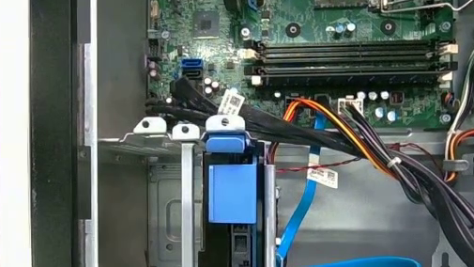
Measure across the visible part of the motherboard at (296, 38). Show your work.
True span ~ 24.4 cm
Opposite edges: (148, 38), (452, 38)
Span in pixels = 452 - 148 = 304 px
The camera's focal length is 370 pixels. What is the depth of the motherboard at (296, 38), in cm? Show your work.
Distance = focal length * true span / span in pixels = 370 * 24.4 / 304 = 29.7 cm
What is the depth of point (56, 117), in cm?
15.7
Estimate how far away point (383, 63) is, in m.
0.288
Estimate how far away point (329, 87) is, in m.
0.293
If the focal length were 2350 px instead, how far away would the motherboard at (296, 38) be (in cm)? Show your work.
Distance = focal length * true span / span in pixels = 2350 * 24.4 / 304 = 188.6 cm
